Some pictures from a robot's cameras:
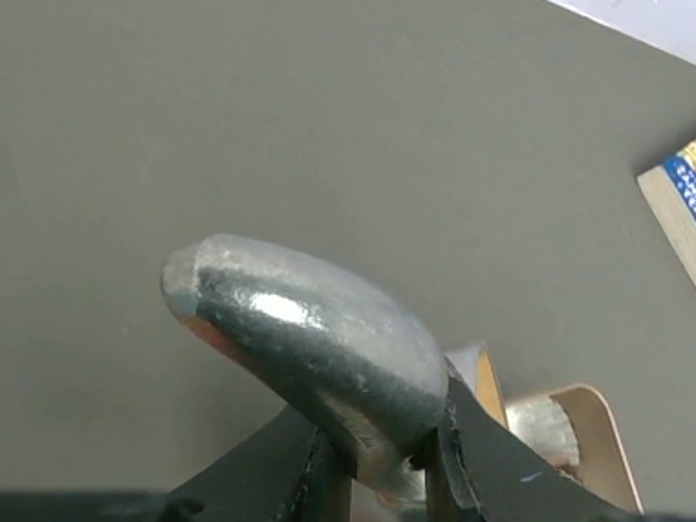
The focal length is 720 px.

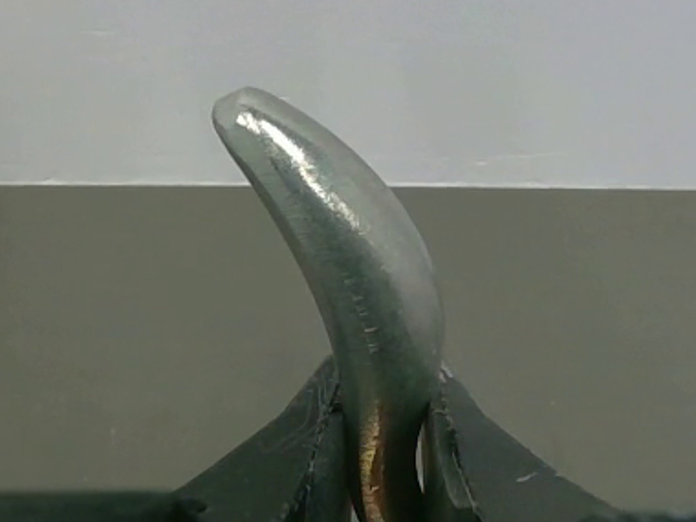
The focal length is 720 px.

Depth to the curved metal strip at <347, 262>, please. Looks like 9.4 centimetres.
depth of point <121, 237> Looks like 41.5 centimetres.
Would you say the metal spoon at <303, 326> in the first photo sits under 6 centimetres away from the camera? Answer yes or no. no
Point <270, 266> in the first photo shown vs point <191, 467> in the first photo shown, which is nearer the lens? Going with point <270, 266> in the first photo shown.
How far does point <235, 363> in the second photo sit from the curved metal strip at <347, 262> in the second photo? I get 28.0 centimetres.
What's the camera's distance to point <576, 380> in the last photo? The camera is 37.7 centimetres from point <576, 380> in the last photo.
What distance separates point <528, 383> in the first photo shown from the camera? Maybe 39.9 centimetres.
